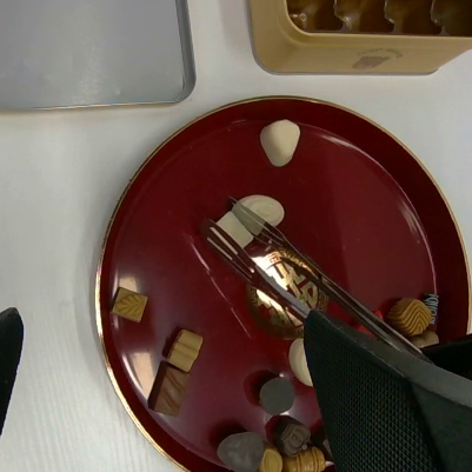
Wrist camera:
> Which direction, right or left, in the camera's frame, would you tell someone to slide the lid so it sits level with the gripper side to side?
right
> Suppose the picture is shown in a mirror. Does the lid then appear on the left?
no
